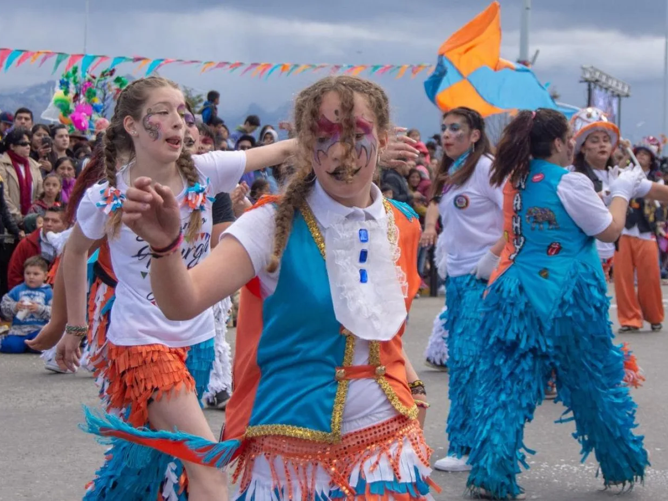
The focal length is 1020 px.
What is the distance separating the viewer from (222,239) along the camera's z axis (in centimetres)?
262

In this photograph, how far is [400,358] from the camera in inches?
112

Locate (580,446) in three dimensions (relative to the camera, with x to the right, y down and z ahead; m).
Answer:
(1.52, 1.21, 6.23)

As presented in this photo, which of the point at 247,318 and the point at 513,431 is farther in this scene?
the point at 513,431

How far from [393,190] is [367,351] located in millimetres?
9826

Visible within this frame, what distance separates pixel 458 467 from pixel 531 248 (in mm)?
1317

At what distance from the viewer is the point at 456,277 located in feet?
21.4

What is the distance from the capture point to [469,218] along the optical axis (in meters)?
6.59

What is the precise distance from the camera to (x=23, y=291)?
9.49 m

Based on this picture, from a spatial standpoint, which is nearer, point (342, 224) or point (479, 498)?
point (342, 224)

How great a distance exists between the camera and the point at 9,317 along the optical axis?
960 centimetres

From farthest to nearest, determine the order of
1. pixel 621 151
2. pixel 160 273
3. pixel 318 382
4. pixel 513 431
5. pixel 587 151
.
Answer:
pixel 621 151
pixel 587 151
pixel 513 431
pixel 318 382
pixel 160 273

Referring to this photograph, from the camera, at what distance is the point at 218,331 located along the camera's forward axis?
6295mm

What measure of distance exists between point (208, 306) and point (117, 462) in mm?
1647

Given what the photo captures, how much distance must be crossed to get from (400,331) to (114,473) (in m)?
1.55

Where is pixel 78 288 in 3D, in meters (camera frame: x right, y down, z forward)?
(-0.97, 0.14, 3.85)

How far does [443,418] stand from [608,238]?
2.23 meters

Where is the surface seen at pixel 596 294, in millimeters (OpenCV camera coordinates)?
(1317, 221, 5074)

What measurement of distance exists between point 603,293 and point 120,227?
2.59m

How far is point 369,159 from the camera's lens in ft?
8.99

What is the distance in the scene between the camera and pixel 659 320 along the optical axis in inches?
467

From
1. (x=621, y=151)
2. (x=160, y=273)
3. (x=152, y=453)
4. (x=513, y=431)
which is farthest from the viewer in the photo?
(x=621, y=151)

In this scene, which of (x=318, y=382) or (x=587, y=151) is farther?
(x=587, y=151)
